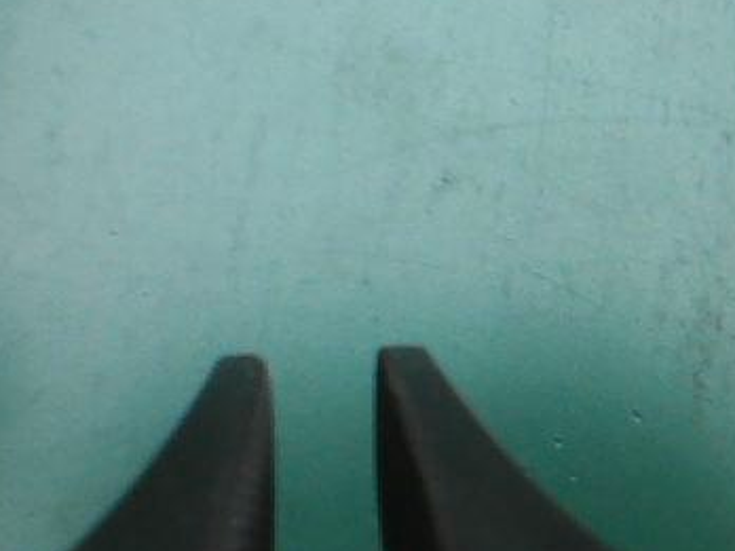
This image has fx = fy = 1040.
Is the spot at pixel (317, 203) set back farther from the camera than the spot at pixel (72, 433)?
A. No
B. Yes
B. Yes
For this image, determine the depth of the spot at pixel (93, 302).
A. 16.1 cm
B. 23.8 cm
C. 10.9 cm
B. 23.8 cm
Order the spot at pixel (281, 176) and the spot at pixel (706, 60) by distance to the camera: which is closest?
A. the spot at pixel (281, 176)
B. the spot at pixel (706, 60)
A. the spot at pixel (281, 176)
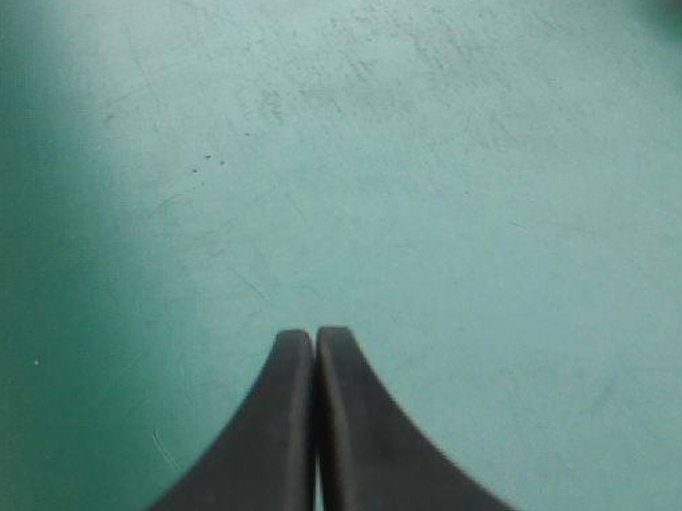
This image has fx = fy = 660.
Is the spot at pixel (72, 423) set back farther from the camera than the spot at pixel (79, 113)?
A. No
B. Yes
A. No
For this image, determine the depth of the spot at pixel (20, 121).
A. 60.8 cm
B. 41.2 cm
B. 41.2 cm
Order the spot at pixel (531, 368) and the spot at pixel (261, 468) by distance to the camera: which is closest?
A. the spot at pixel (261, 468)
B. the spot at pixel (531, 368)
A. the spot at pixel (261, 468)
